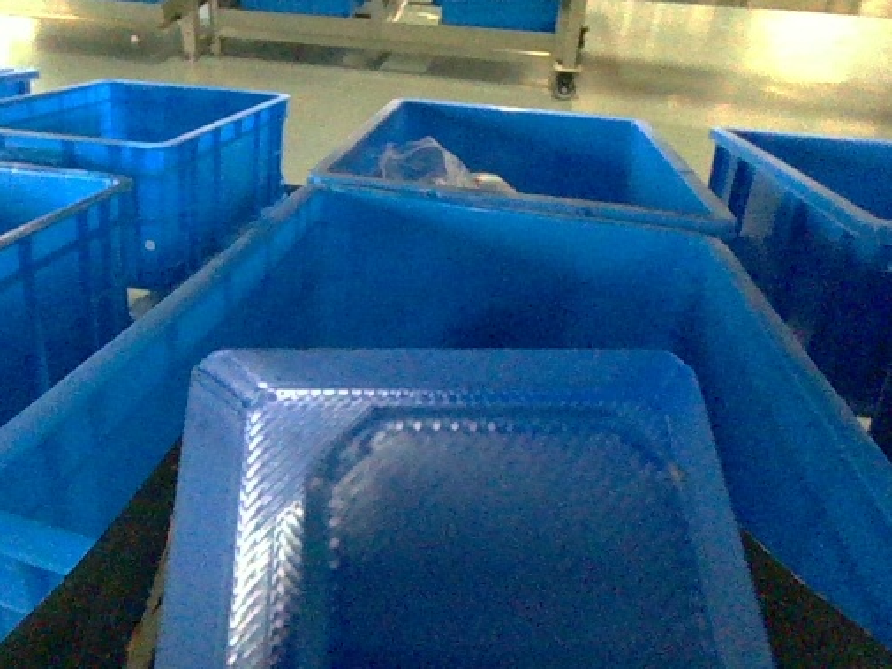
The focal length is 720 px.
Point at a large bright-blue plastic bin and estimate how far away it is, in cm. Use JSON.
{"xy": [520, 140], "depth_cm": 98.8}
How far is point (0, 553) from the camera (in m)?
0.21
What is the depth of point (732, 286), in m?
0.45
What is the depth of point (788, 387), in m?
0.34
